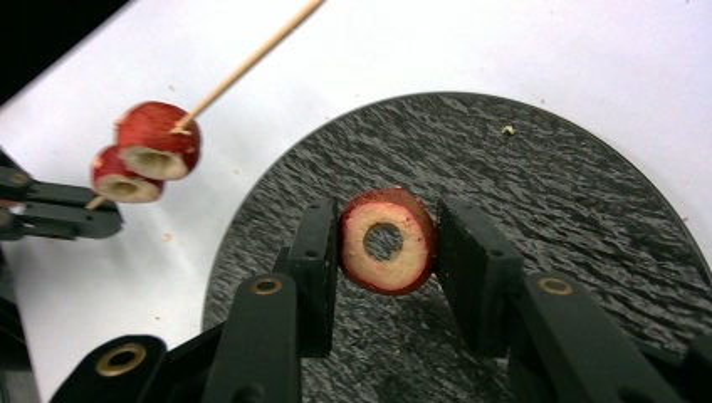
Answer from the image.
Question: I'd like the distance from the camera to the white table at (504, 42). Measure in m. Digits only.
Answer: 0.215

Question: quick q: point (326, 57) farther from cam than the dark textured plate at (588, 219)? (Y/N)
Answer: Y

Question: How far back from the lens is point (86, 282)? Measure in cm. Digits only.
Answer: 24.2

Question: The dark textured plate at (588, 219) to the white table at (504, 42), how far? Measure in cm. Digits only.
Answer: 12.0

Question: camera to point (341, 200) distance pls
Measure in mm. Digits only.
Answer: 193

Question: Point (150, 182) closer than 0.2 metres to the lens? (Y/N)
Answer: Y

